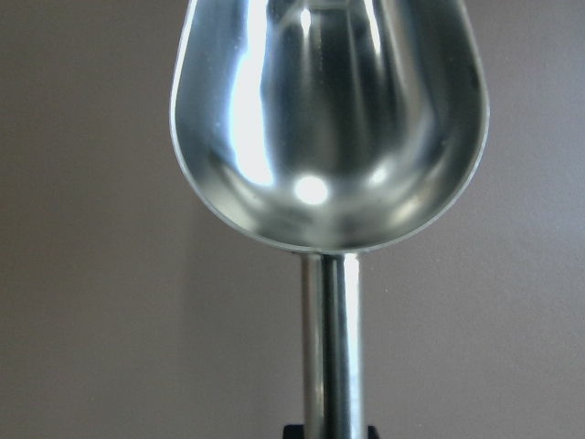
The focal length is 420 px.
Please report the distance between the lens and point x=542, y=74. (in centimetres) Leave out the unit. Answer: 28.0
Please report the distance between the lens and point x=74, y=299. (in centimetres) Leave out the unit. Answer: 25.1
Please report the distance between the lens and point x=242, y=46. (in centimetres) Leave out the unit. Answer: 14.6
Please report the distance between the lens and point x=438, y=272. (in centimetres) Leave out the unit. Answer: 27.1
Please report the distance between the lens and point x=41, y=54. (in centimetres) Leave out the unit. Answer: 25.3
Please report the distance between the lens and point x=14, y=191. (in centimetres) Leave out the unit. Answer: 25.0
Report the depth value at point x=85, y=391. (in centimetres) Leave out the unit. Answer: 25.1
